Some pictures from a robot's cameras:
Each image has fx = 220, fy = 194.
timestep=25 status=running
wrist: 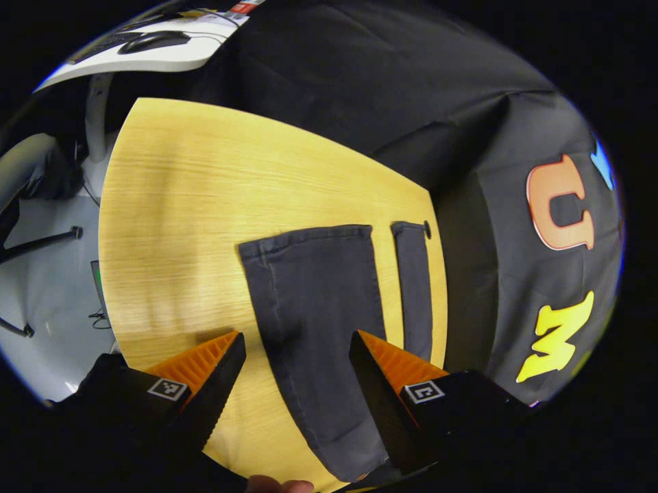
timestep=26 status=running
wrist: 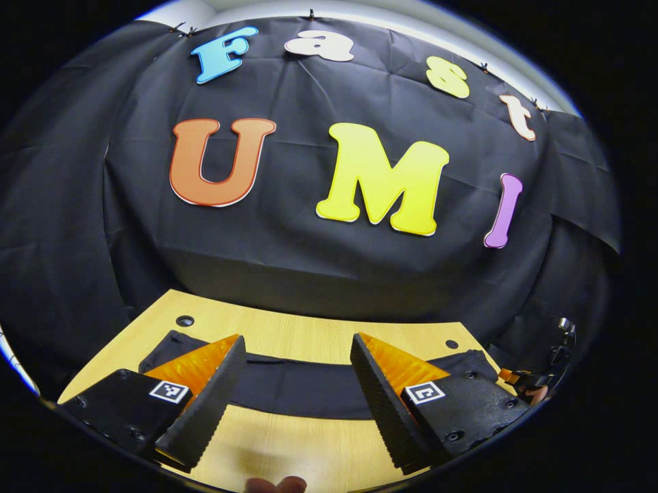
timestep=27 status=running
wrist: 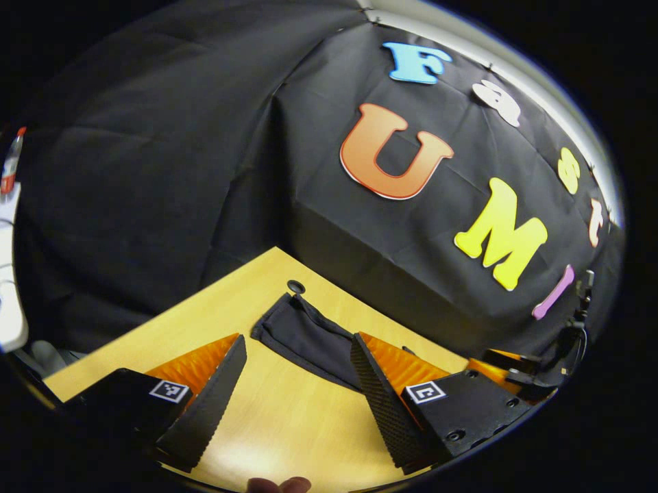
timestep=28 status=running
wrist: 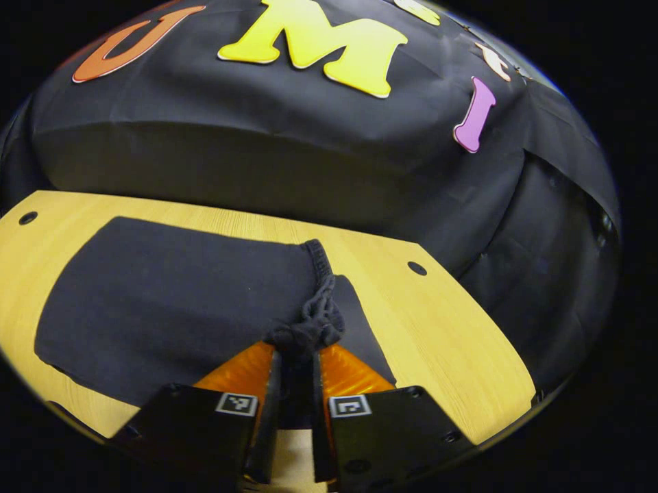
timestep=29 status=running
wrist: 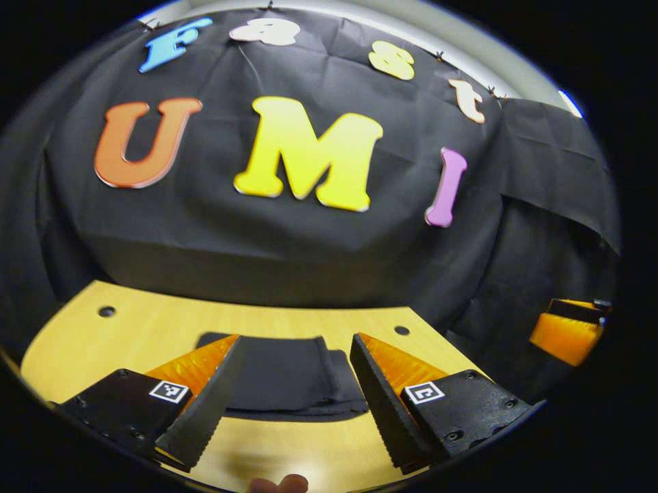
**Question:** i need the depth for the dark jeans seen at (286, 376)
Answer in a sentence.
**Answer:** The dark jeans seen at (286, 376) are at a depth of 33.4 centimeters.

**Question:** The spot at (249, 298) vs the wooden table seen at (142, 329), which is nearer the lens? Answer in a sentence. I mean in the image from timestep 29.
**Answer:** The spot at (249, 298) and the wooden table seen at (142, 329) differ in depth, and the closer of them is the wooden table seen at (142, 329).

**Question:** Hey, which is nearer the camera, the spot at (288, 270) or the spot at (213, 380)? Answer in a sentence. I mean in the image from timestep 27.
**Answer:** In the comparison between the spot at (288, 270) and the spot at (213, 380), the closer to the camera is the spot at (213, 380).

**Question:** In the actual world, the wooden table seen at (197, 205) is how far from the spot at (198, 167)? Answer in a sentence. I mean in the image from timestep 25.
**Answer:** Measured point to point, the wooden table seen at (197, 205) and the spot at (198, 167) are 3.7 centimeters apart.

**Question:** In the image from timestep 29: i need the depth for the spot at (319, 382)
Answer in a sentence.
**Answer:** Looking through the camera, the spot at (319, 382) is about 33.6 centimeters away.

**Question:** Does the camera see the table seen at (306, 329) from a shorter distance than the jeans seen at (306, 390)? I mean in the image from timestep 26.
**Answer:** Nope

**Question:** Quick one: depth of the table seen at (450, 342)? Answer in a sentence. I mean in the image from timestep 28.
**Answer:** The z-distance from the camera to the table seen at (450, 342) is 29.1 centimeters.

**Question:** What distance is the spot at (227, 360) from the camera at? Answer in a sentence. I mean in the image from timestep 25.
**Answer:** The range from the camera to the spot at (227, 360) is 9.4 centimeters.

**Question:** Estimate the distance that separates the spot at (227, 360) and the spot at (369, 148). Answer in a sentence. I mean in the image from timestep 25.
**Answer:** The actual distance between the spot at (227, 360) and the spot at (369, 148) is close to 79.1 centimeters.

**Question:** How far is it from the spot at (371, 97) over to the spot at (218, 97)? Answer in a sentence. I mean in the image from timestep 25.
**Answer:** The distance of the spot at (371, 97) from the spot at (218, 97) is about 51.2 centimeters.

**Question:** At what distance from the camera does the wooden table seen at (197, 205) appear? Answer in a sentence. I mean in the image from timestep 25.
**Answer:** The camera sees the wooden table seen at (197, 205) at a depth of 13.0 centimeters.

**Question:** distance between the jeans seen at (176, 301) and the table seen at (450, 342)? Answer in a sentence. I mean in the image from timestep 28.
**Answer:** The distance of the jeans seen at (176, 301) from the table seen at (450, 342) is about 38.9 centimeters.

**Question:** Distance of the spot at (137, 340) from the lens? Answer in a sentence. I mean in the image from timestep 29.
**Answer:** The depth of the spot at (137, 340) is 30.1 centimeters.

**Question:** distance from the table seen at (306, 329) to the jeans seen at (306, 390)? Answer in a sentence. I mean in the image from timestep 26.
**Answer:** From the table seen at (306, 329) to the jeans seen at (306, 390) it is 25.0 centimeters.

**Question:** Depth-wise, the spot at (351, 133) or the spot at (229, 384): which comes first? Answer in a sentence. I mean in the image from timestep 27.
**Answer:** Of the spot at (351, 133) and the spot at (229, 384), the shallower in depth is the spot at (229, 384).

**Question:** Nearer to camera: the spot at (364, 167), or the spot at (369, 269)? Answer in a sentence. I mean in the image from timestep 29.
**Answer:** Of the two, the spot at (364, 167) and the spot at (369, 269), the one nearest the camera is the spot at (364, 167).

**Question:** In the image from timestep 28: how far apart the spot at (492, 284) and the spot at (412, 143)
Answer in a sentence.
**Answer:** The distance of the spot at (492, 284) from the spot at (412, 143) is about 71.3 centimeters.

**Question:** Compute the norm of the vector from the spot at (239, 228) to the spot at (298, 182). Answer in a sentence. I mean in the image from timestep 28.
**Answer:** Taking depth into account, the spot at (239, 228) and the spot at (298, 182) are 14.5 centimeters apart.

